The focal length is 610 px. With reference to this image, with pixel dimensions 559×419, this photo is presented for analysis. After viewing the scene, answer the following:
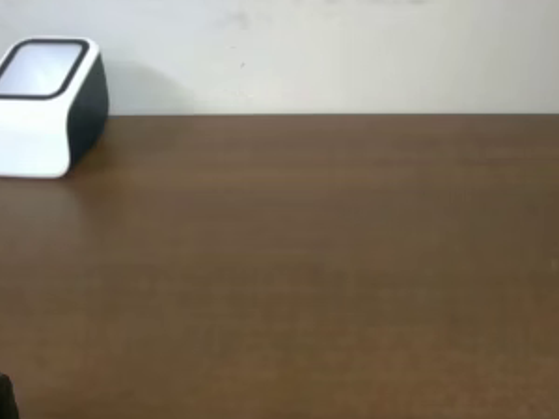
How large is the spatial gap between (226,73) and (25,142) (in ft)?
0.681

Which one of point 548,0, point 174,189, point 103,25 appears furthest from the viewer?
point 103,25

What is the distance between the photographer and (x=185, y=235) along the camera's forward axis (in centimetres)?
44.6

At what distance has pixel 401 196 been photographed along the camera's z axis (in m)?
0.481

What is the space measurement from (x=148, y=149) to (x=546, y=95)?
15.93 inches

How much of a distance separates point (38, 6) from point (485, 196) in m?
0.458

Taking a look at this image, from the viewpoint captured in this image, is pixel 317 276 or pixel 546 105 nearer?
pixel 317 276

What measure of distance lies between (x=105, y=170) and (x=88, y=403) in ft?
0.872

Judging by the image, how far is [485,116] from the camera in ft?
2.009

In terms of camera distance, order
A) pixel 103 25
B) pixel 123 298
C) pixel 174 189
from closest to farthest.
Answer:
pixel 123 298
pixel 174 189
pixel 103 25

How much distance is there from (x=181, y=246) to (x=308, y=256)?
0.295ft

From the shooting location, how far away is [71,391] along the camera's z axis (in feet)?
1.060

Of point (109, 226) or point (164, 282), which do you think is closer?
point (164, 282)

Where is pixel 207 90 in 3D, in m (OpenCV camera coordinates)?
(-0.074, -0.124, 0.629)

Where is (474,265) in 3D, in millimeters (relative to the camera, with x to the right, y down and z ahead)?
(131, 37, 400)

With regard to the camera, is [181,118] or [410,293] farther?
[181,118]

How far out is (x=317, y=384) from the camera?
1.047 ft

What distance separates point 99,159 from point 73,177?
0.038m

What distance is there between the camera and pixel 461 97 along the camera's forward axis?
61.4 centimetres

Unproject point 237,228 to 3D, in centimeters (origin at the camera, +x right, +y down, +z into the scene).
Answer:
(-3.0, 1.3, 45.0)

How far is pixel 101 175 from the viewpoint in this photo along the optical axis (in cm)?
52.9

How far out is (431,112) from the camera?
2.045ft

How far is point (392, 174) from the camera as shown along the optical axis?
513 mm
